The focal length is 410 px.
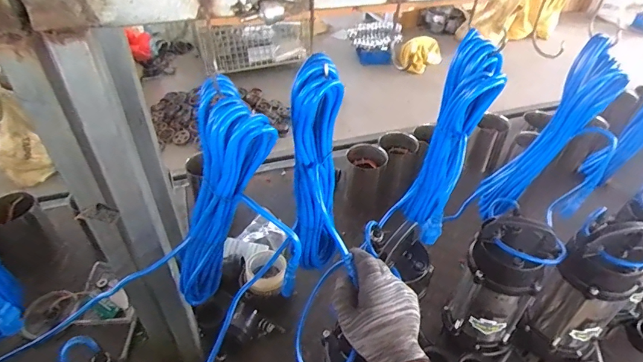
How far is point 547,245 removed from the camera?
688 mm

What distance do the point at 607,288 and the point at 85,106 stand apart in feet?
2.67

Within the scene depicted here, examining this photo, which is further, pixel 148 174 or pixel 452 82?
pixel 148 174

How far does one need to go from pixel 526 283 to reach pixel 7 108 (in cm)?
259.5

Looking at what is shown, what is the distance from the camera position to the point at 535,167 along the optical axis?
731 mm

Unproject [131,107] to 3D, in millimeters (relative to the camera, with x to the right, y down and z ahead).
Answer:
(-326, -125, 695)

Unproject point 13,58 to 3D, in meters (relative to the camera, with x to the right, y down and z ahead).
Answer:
(-0.323, -0.128, 0.426)

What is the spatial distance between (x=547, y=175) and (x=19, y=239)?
150.7 centimetres

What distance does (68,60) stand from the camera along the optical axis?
0.42 m

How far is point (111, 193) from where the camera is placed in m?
0.55

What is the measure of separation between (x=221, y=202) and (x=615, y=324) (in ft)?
3.00

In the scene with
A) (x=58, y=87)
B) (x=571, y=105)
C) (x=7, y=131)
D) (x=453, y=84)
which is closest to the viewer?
(x=58, y=87)

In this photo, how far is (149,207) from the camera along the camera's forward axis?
589mm

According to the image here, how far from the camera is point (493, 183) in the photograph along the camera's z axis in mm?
777

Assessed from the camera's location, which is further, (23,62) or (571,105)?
(571,105)

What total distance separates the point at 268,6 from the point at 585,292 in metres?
0.70

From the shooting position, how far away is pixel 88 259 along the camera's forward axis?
1.12 meters

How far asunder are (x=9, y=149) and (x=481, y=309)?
2.68 meters

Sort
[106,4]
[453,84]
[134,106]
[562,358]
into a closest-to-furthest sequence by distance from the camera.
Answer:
[106,4] < [453,84] < [134,106] < [562,358]

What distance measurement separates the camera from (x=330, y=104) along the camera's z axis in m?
0.49

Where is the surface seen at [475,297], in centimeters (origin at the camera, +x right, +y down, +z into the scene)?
(30.0, 22.7, 79.3)

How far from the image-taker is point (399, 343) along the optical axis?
489 mm

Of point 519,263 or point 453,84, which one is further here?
point 519,263
